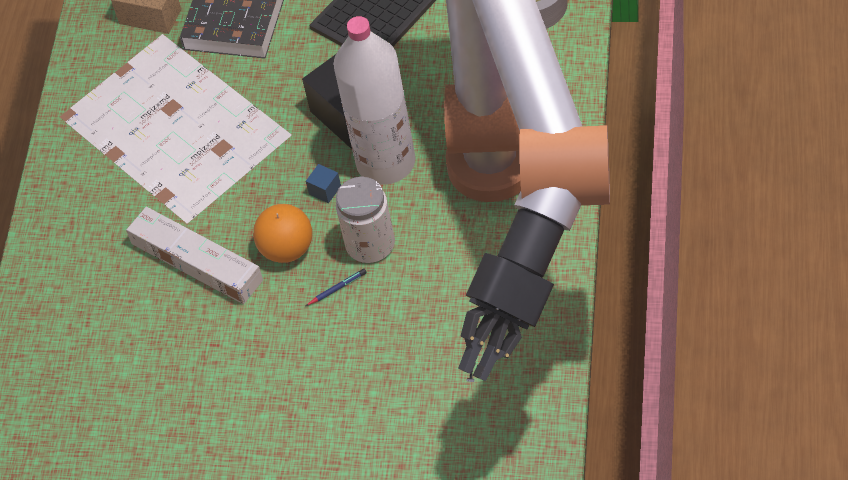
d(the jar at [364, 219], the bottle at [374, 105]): 16 centimetres.
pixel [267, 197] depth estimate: 309 centimetres.
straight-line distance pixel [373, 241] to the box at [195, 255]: 26 centimetres.
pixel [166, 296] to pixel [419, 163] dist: 42 centimetres.
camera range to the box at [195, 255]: 300 centimetres.
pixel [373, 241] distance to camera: 296 centimetres.
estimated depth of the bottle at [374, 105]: 292 centimetres.
